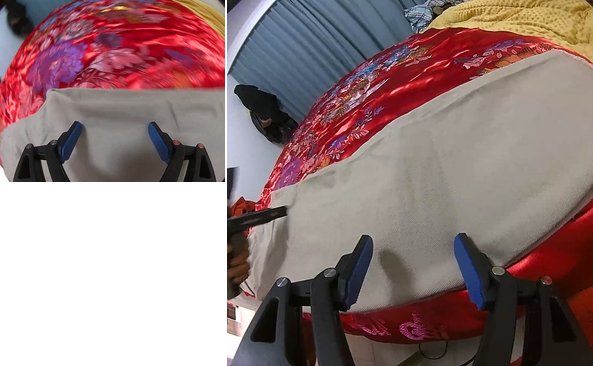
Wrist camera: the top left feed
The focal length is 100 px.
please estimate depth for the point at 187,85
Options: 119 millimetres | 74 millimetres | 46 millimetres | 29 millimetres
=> 119 millimetres
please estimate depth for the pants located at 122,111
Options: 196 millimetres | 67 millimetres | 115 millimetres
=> 115 millimetres
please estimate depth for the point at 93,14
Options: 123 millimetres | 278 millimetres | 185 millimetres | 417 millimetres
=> 278 millimetres
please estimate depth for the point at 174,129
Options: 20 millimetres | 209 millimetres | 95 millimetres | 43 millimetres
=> 95 millimetres
